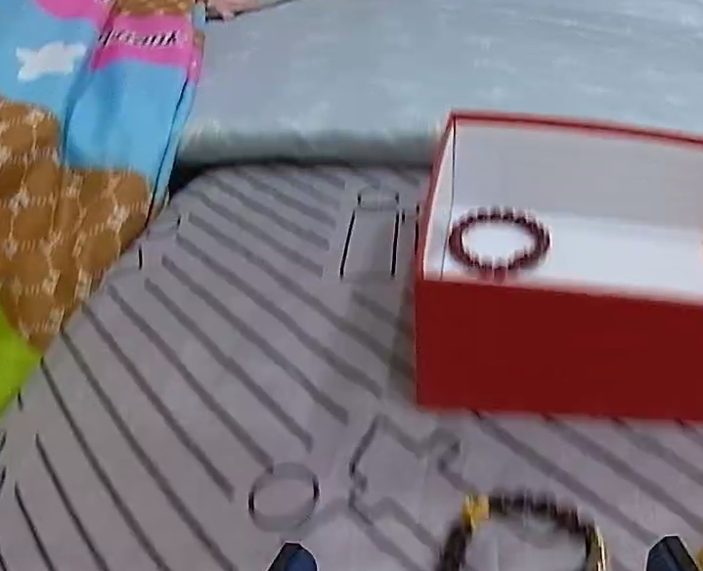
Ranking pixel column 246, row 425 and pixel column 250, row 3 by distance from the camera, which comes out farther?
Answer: pixel column 250, row 3
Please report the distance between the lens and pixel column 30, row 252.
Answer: 38.2 cm
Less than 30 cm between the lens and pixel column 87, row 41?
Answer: no
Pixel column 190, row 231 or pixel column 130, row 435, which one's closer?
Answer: pixel column 130, row 435
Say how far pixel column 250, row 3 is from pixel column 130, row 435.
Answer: 78.0 cm
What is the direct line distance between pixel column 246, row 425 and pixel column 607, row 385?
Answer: 14.5 cm
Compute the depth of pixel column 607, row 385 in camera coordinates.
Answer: 21.1 cm
